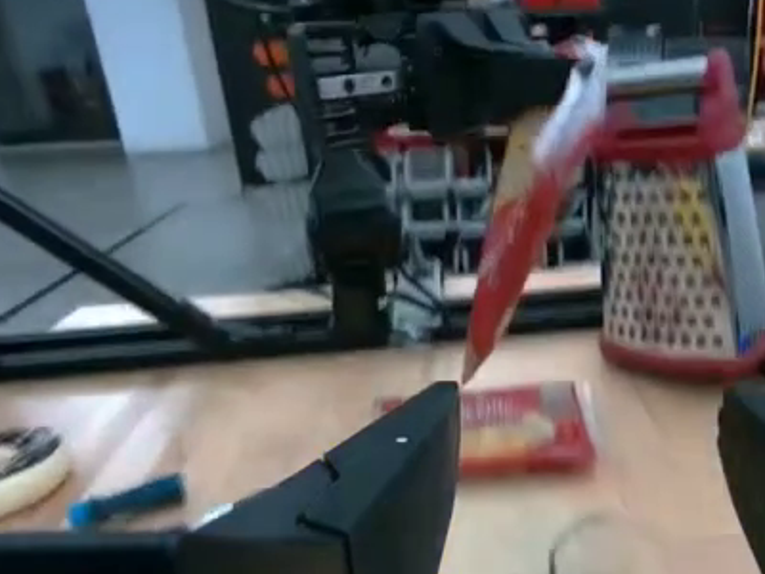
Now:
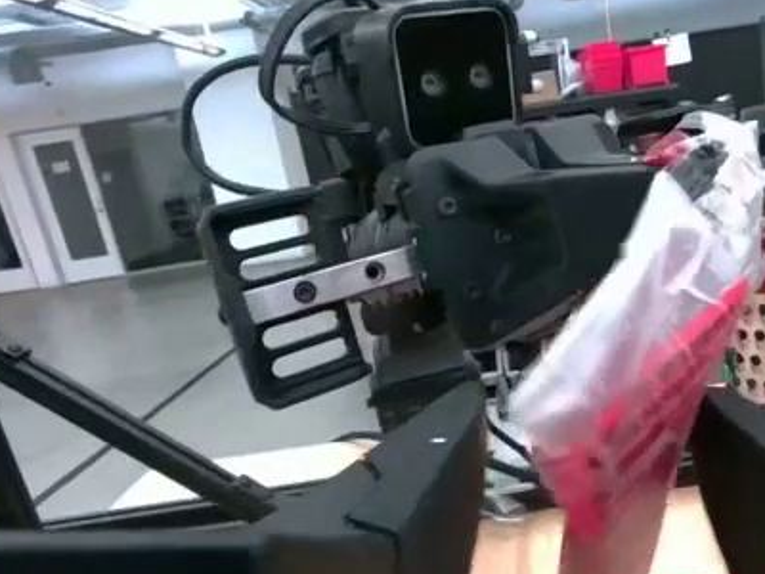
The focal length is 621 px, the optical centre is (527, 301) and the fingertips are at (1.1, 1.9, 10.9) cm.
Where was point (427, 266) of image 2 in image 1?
[415, 85]
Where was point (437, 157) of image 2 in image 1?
[435, 18]
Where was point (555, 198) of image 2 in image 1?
[494, 61]
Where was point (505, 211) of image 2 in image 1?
[468, 63]
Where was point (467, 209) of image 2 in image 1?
[447, 56]
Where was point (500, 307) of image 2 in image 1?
[458, 122]
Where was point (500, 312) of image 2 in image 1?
[458, 125]
